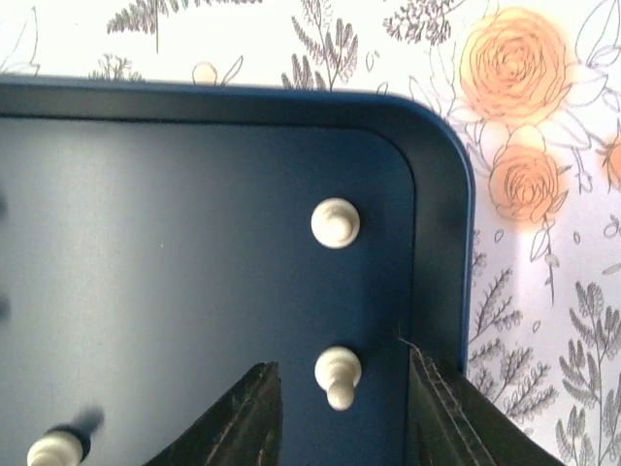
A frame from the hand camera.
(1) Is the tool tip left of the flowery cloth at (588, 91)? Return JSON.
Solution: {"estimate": true}
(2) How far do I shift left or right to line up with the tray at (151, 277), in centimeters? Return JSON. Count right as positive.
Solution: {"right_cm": -6.8}
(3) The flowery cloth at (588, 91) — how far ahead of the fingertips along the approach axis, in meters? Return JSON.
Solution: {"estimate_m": 0.085}
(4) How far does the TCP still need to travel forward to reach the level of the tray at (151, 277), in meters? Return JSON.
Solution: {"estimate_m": 0.045}
